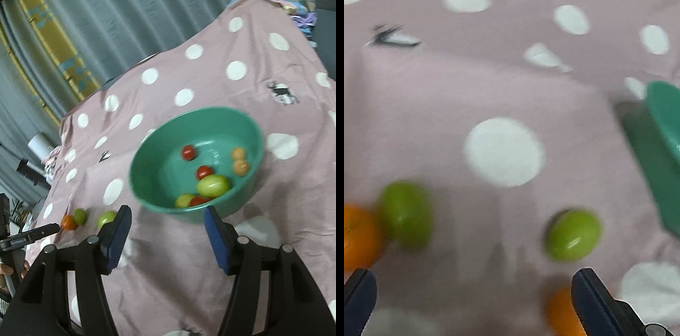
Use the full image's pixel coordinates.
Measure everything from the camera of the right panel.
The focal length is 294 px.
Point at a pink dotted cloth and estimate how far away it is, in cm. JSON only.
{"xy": [430, 96], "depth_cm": 26.6}
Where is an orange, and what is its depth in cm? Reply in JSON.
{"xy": [345, 236], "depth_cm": 15.3}
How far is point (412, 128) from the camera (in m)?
0.248
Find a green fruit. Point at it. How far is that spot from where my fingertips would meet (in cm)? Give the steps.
Where the fingertips would meet: pixel (474, 268), depth ≈ 13.1 cm
Green fruit: pixel (407, 213), depth ≈ 18.0 cm
Forward = object depth − fingertip depth = 18.0 − 13.1 = 4.9 cm
Right of the fingertips ≈ -4.2 cm
Down from the fingertips ≈ -2.1 cm
Total distance = √(forward² + right² + down²) = √(4.9² + (-4.2)² + (-2.1)²) = 6.8 cm
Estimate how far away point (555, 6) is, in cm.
45.6
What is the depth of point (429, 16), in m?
0.371
